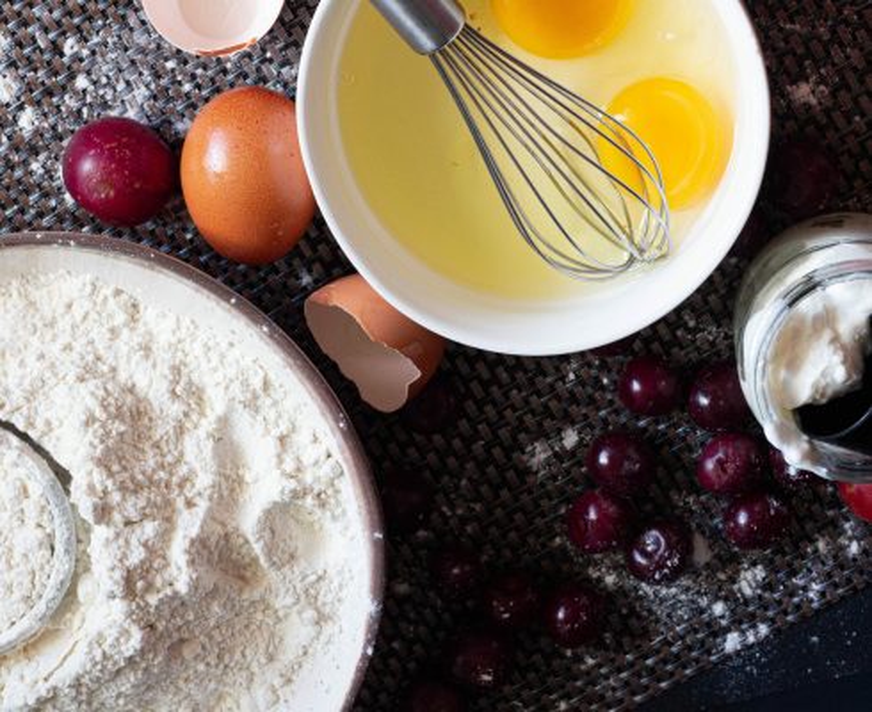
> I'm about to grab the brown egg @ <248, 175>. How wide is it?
Around 0.039 m, I'd say.
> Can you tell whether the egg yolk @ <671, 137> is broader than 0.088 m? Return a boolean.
false
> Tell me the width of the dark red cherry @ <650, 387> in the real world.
About 0.021 m across.
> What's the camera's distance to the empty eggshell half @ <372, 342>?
Its depth is about 0.636 m.
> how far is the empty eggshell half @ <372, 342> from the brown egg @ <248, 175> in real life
Close to 0.071 m.
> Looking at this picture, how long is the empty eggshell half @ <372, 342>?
I'd say 0.046 m.
